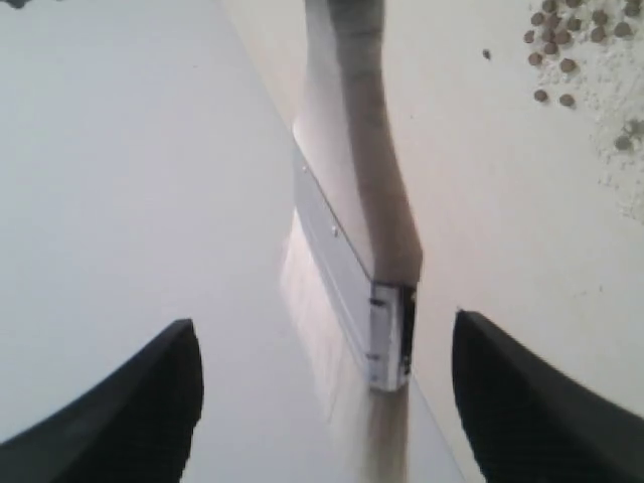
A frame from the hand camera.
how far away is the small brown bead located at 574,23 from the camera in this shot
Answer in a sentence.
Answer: In this image, the depth of the small brown bead located at 574,23 is roughly 0.280 m.
